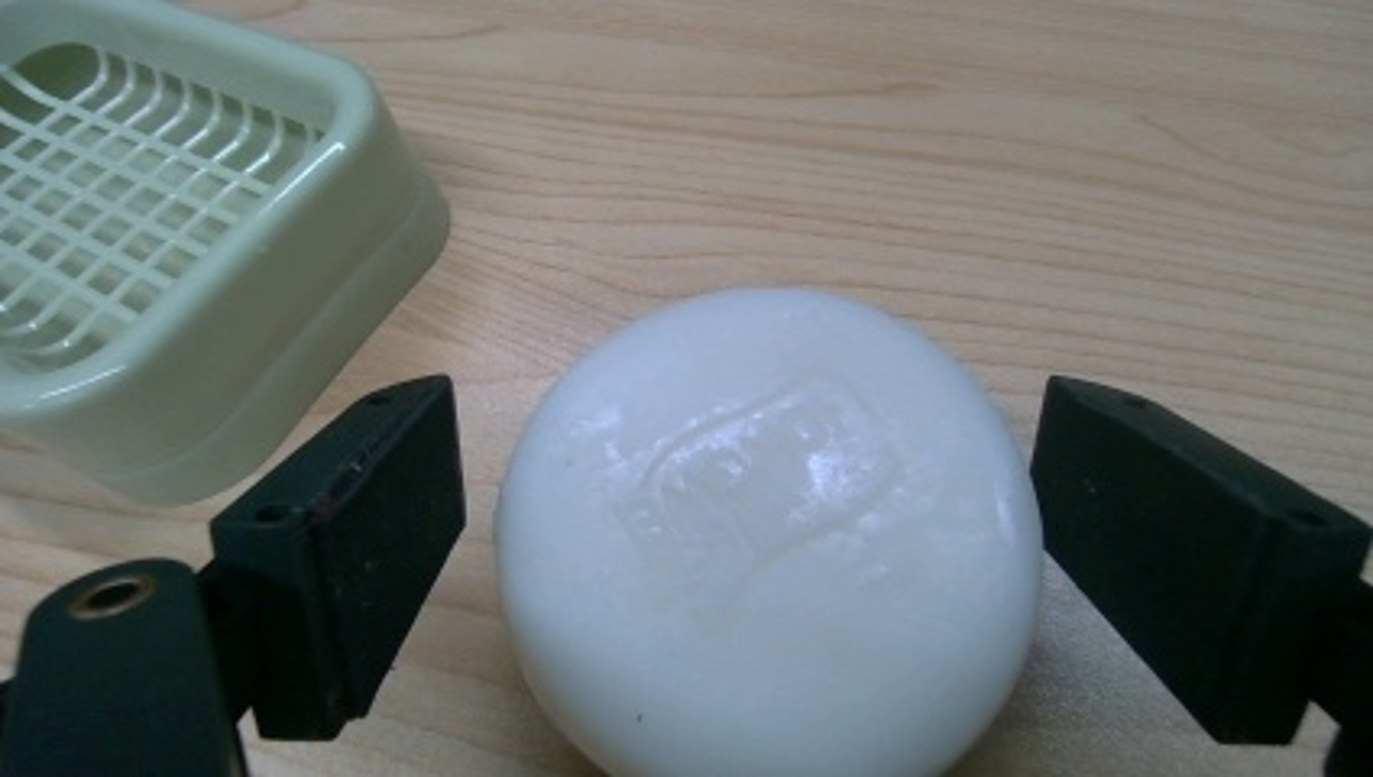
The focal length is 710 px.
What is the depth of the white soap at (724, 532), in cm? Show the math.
Physical size: about 6.2 cm
Opposite edges: (497, 532), (1041, 532)
Size in pixels = 1041 - 497 = 544 px
Distance from the camera = focal length * physical size / size in pixels = 710 * 6.2 / 544 = 8.1 cm
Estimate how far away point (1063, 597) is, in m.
0.107
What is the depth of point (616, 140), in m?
0.163
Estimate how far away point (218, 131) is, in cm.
15.3
